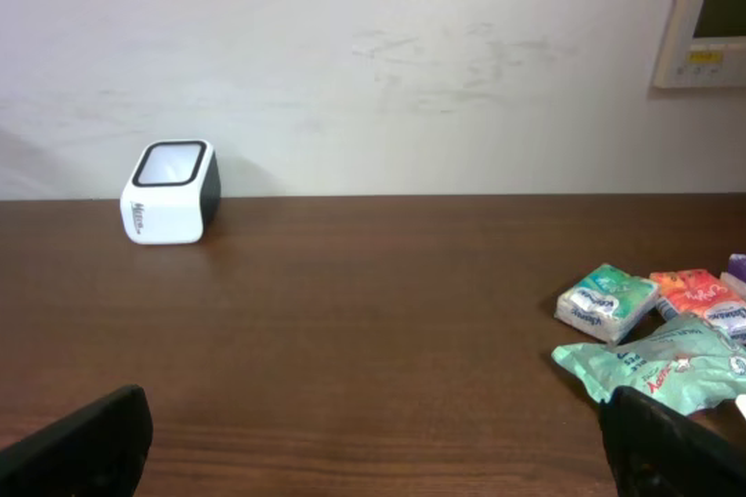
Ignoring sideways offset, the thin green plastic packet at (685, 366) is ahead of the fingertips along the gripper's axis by 6.4 inches.
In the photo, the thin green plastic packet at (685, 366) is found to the right of the gripper.
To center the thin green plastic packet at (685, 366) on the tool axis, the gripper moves 8.2 inches to the right and 4.8 inches down.
